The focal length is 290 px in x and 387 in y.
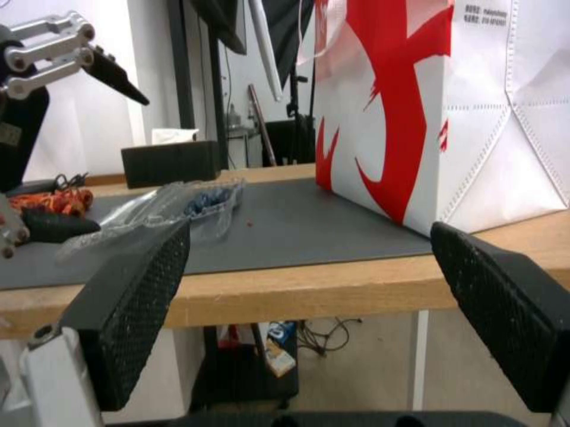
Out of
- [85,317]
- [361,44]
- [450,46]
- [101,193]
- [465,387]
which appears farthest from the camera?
[465,387]

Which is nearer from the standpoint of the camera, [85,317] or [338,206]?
[85,317]

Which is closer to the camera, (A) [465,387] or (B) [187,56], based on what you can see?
(B) [187,56]

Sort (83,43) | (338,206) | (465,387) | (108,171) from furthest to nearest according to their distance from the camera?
1. (465,387)
2. (108,171)
3. (338,206)
4. (83,43)

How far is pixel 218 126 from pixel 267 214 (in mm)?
1118

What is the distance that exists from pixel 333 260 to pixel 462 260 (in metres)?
0.173

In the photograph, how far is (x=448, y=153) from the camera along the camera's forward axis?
27.2 cm

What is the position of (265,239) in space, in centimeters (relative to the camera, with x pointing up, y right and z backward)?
(-2.2, -2.5, -33.3)

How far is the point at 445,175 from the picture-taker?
0.275 meters

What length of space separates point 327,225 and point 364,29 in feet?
0.576

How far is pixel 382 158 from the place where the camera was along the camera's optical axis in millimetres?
340

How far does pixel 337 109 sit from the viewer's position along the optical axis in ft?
1.353

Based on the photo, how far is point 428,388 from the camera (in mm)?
1196

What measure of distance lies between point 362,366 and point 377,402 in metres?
0.169

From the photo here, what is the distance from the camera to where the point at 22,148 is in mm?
199

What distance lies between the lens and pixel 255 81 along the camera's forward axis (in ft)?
9.157

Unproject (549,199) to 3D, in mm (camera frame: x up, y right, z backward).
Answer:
(14, 308, -336)

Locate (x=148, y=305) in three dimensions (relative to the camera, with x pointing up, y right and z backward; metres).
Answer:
(-0.020, -0.041, -0.085)

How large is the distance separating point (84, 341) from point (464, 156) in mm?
314

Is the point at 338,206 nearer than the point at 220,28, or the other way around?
the point at 338,206

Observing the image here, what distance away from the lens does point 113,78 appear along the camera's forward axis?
235 mm

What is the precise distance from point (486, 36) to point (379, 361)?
4.120ft

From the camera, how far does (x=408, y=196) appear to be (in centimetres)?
31.1
